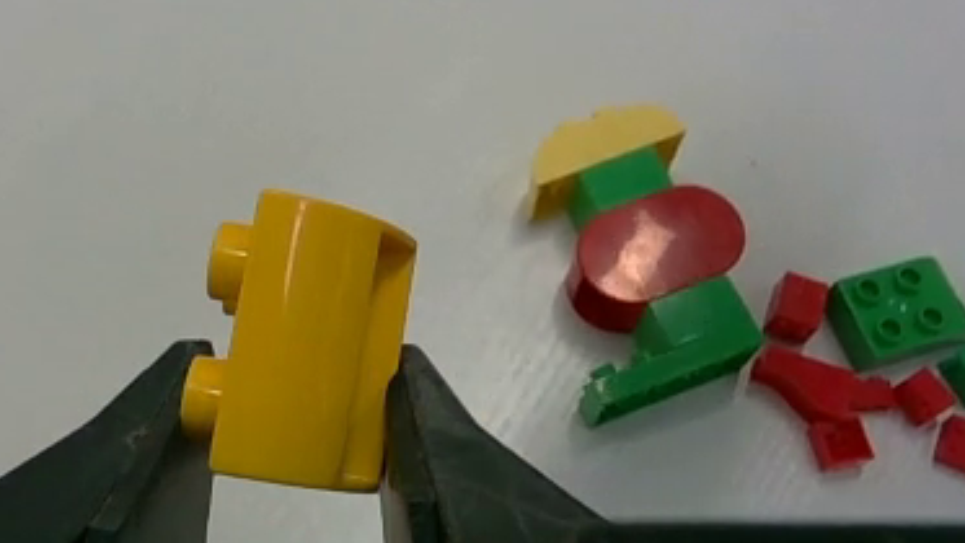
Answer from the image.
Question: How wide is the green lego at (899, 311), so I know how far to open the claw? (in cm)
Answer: approx. 4.3 cm

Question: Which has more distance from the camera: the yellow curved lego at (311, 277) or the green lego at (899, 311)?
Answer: the green lego

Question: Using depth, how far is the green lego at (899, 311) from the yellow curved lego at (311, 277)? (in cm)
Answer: approx. 32.8 cm

